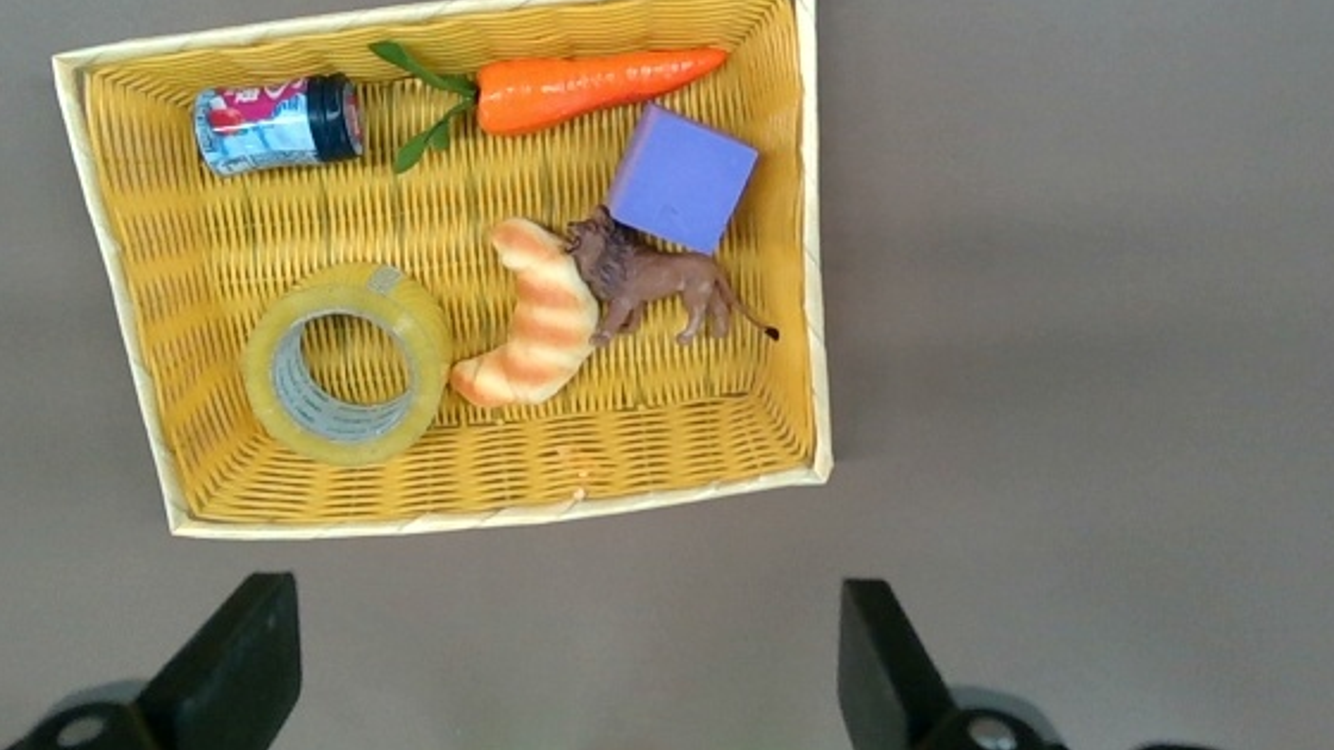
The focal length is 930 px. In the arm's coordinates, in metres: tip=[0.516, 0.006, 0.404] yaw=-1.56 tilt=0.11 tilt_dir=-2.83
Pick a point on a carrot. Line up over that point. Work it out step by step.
Carrot: pixel (520, 96)
Where the gripper would land: (592, 227)
Gap right in the image ~ -0.038 m
Gap up in the image ~ 0.075 m
Image right, in the arm's axes = (cos(yaw), sin(yaw)) = (cos(-1.56), sin(-1.56)) = (0.011, -1.000)
Image up, in the arm's axes = (-sin(yaw), cos(yaw)) = (1.000, 0.011)
Move = gap right * image right + gap up * image up = -0.038 * (0.011, -1.000) + 0.075 * (1.000, 0.011) = (0.075, 0.039) m
Target = tip + move = (0.516, 0.006) + (0.075, 0.039) = (0.591, 0.045) m
Length of the move = sqrt(0.075**2 + 0.039**2) = 0.085 m
Already lined up (within 0.02 m)? 0.085 >= 0.02, so no
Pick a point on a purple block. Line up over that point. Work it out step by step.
Purple block: pixel (677, 184)
Where the gripper would land: (592, 227)
Gap right in the image ~ 0.045 m
Gap up in the image ~ 0.029 m
Image right, in the arm's axes = (cos(yaw), sin(yaw)) = (cos(-1.56), sin(-1.56)) = (0.011, -1.000)
Image up, in the arm's axes = (-sin(yaw), cos(yaw)) = (1.000, 0.011)
Move = gap right * image right + gap up * image up = 0.045 * (0.011, -1.000) + 0.029 * (1.000, 0.011) = (0.029, -0.045) m
Target = tip + move = (0.516, 0.006) + (0.029, -0.045) = (0.545, -0.039) m
Length of the move = sqrt(0.029**2 + (-0.045)**2) = 0.054 m
Already lined up (within 0.02 m)? 0.054 >= 0.02, so no
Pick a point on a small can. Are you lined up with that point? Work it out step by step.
Small can: pixel (303, 120)
Where the gripper would land: (592, 227)
Gap right in the image ~ -0.151 m
Gap up in the image ~ 0.066 m
Image right, in the arm's axes = (cos(yaw), sin(yaw)) = (cos(-1.56), sin(-1.56)) = (0.011, -1.000)
Image up, in the arm's axes = (-sin(yaw), cos(yaw)) = (1.000, 0.011)
Move = gap right * image right + gap up * image up = -0.151 * (0.011, -1.000) + 0.066 * (1.000, 0.011) = (0.064, 0.152) m
Target = tip + move = (0.516, 0.006) + (0.064, 0.152) = (0.580, 0.158) m
Length of the move = sqrt(0.064**2 + 0.152**2) = 0.165 m
Lined up (within 0.02 m)? 0.165 >= 0.02, so no
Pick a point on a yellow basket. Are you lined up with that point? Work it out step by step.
Yellow basket: pixel (663, 422)
Where the gripper would land: (592, 227)
Gap right in the image ~ 0.041 m
Gap up in the image ~ -0.126 m
Image right, in the arm's axes = (cos(yaw), sin(yaw)) = (cos(-1.56), sin(-1.56)) = (0.011, -1.000)
Image up, in the arm's axes = (-sin(yaw), cos(yaw)) = (1.000, 0.011)
Move = gap right * image right + gap up * image up = 0.041 * (0.011, -1.000) + (-0.126) * (1.000, 0.011) = (-0.126, -0.042) m
Target = tip + move = (0.516, 0.006) + (-0.126, -0.042) = (0.390, -0.036) m
Length of the move = sqrt((-0.126)**2 + (-0.042)**2) = 0.133 m
Lined up (within 0.02 m)? 0.133 >= 0.02, so no
